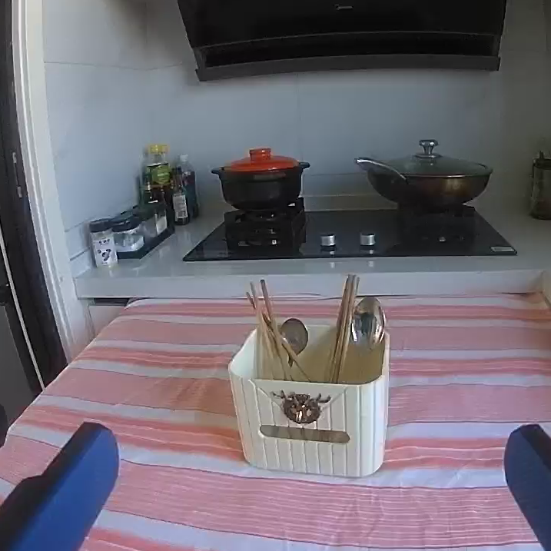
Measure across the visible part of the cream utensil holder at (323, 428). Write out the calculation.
Actual span: about 15.8 cm
Edge pixels: (234, 399), (387, 405)
Span in pixels = sqrt((387 - 234)^2 + (405 - 399)^2) = 153 px
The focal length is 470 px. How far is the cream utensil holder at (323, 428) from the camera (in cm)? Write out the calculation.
Depth = focal length * actual span / span in pixels = 470 * 15.8 / 153 = 48.5 cm
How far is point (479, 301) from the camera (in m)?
0.878
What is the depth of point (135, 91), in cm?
127.9
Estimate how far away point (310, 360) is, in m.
0.567
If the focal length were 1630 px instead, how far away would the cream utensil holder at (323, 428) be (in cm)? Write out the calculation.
Depth = focal length * actual span / span in pixels = 1630 * 15.8 / 153 = 168.3 cm
